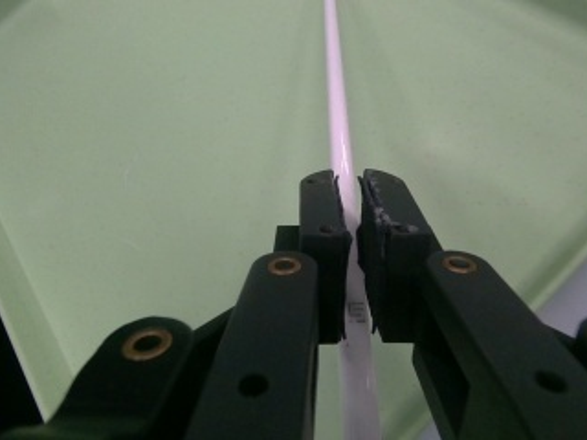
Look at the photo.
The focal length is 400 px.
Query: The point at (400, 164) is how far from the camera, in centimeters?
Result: 15.7 cm.
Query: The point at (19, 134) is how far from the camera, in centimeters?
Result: 25.5 cm.
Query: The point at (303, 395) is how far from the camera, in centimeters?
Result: 5.0 cm.
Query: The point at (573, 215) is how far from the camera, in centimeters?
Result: 12.7 cm.
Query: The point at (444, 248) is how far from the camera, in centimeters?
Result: 13.9 cm.
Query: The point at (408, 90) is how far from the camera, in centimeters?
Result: 16.7 cm.
